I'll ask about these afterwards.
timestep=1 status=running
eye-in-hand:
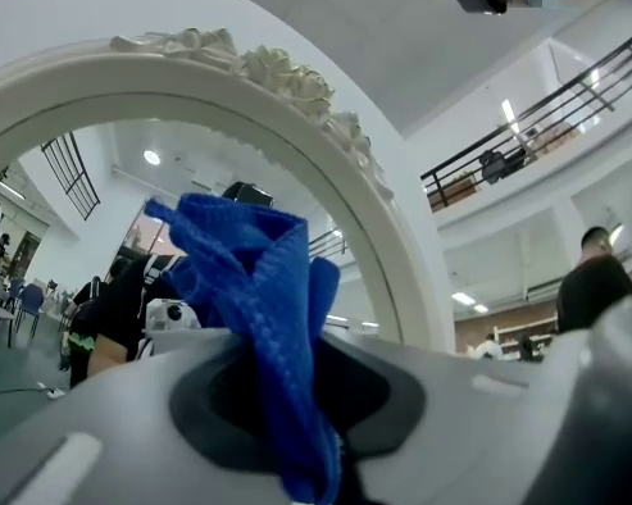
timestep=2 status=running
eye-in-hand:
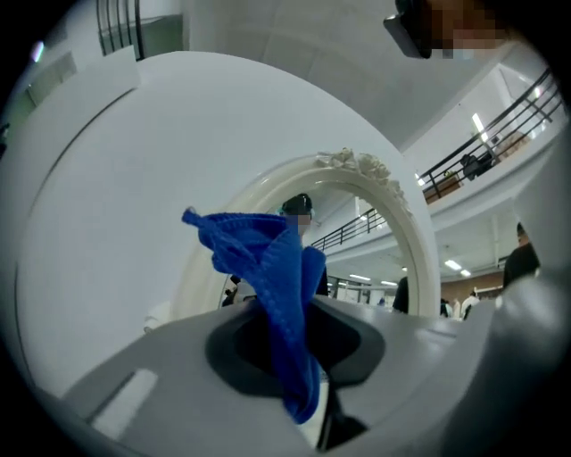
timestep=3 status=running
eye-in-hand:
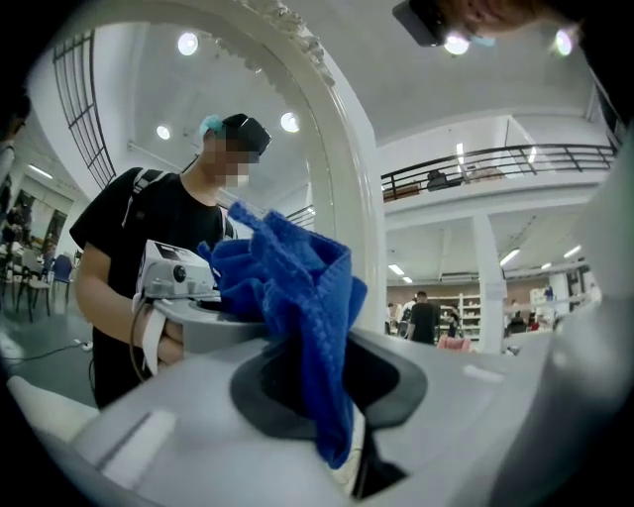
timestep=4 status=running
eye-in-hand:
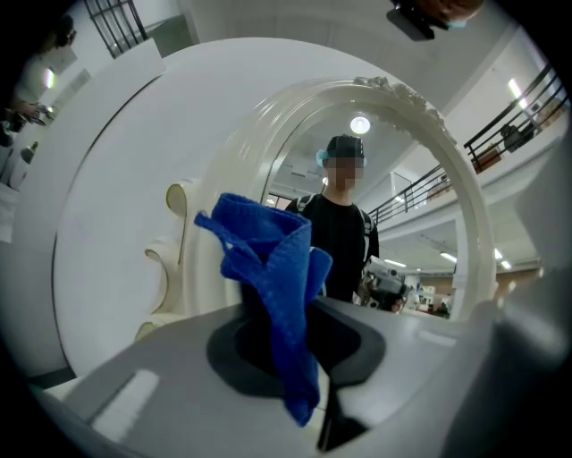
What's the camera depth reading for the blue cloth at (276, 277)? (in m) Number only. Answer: 0.07
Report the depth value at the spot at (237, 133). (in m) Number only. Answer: 0.13
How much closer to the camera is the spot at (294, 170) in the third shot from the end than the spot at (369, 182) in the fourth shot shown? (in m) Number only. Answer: 4.49
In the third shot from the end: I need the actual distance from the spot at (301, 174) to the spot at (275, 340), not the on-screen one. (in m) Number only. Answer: 0.23
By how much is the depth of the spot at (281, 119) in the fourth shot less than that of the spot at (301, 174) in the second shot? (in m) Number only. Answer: 0.08
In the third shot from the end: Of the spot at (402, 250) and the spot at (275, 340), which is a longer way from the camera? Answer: spot at (402, 250)
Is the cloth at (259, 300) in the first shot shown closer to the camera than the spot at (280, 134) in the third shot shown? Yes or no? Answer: yes
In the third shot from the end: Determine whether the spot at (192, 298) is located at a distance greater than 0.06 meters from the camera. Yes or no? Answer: yes
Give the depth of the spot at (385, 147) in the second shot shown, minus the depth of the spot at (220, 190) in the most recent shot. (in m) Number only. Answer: 0.43
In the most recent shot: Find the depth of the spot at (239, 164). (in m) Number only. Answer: 0.13
